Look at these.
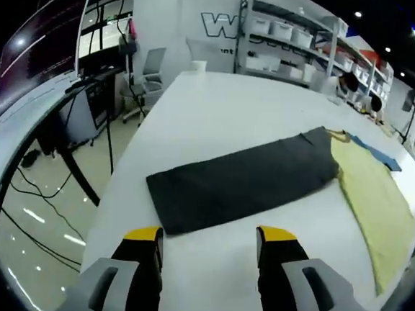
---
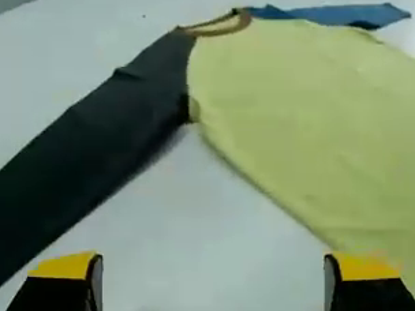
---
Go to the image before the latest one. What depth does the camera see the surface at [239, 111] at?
Somewhere near 15.1 inches.
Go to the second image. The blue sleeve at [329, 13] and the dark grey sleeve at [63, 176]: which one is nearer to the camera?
The dark grey sleeve sits closer.
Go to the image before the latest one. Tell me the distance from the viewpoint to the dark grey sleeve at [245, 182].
Depth: 7.8 inches.
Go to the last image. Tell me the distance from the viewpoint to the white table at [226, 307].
6.0 inches or so.
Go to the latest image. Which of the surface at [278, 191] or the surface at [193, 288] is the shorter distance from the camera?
The surface at [193, 288] is the nearer one.
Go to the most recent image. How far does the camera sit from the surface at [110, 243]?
I'd say 7.2 inches.
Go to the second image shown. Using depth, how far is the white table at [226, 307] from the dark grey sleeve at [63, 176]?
The distance is about 6.4 inches.
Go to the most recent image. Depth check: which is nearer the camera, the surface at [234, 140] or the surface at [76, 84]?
It looks like the surface at [234, 140] is nearer.
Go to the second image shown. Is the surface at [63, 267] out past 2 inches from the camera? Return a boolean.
True
